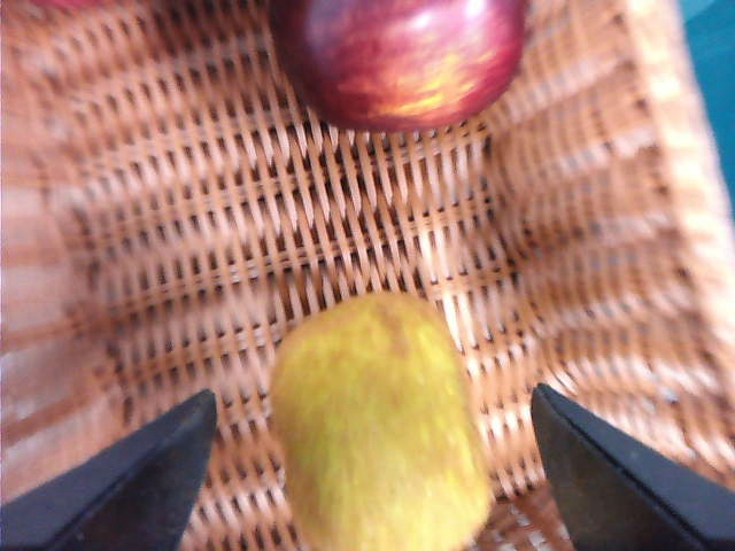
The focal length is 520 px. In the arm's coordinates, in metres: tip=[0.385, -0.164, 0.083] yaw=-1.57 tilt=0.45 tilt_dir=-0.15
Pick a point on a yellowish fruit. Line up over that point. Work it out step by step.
Yellowish fruit: pixel (379, 426)
Spot straight below the gripper: (380, 401)
Offset right in the picture ~ -0.001 m
Offset up in the picture ~ -0.005 m
Picture right, in the arm's axes = (cos(yaw), sin(yaw)) = (cos(-1.57), sin(-1.57)) = (0.001, -1.000)
Picture up, in the arm's axes = (-sin(yaw), cos(yaw)) = (1.000, 0.001)
Move = offset right * picture right + offset up * picture up = -0.001 * (0.001, -1.000) + (-0.005) * (1.000, 0.001) = (-0.005, 0.001) m
Goal = tip + move = (0.385, -0.164) + (-0.005, 0.001) = (0.380, -0.163) m
Distance to move = sqrt((-0.005)**2 + 0.001**2) = 0.005 m
Lined up before moving (within 0.02 m)? 0.005 < 0.02, so yes
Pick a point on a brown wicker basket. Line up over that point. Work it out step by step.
Brown wicker basket: pixel (173, 207)
Spot straight below the gripper: (380, 401)
Offset right in the picture ~ -0.061 m
Offset up in the picture ~ 0.055 m
Picture right, in the arm's axes = (cos(yaw), sin(yaw)) = (cos(-1.57), sin(-1.57)) = (0.001, -1.000)
Picture up, in the arm's axes = (-sin(yaw), cos(yaw)) = (1.000, 0.001)
Move = offset right * picture right + offset up * picture up = -0.061 * (0.001, -1.000) + 0.055 * (1.000, 0.001) = (0.055, 0.061) m
Goal = tip + move = (0.385, -0.164) + (0.055, 0.061) = (0.440, -0.103) m
Distance to move = sqrt(0.055**2 + 0.061**2) = 0.082 m
Lined up before moving (within 0.02 m)? 0.082 >= 0.02, so no
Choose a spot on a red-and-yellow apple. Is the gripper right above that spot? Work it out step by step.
Red-and-yellow apple: pixel (396, 52)
Spot straight below the gripper: (380, 401)
Offset right in the picture ~ 0.004 m
Offset up in the picture ~ 0.080 m
Picture right, in the arm's axes = (cos(yaw), sin(yaw)) = (cos(-1.57), sin(-1.57)) = (0.001, -1.000)
Picture up, in the arm's axes = (-sin(yaw), cos(yaw)) = (1.000, 0.001)
Move = offset right * picture right + offset up * picture up = 0.004 * (0.001, -1.000) + 0.080 * (1.000, 0.001) = (0.080, -0.004) m
Goal = tip + move = (0.385, -0.164) + (0.080, -0.004) = (0.465, -0.168) m
Distance to move = sqrt(0.080**2 + (-0.004)**2) = 0.080 m
Lined up (within 0.02 m)? 0.080 >= 0.02, so no
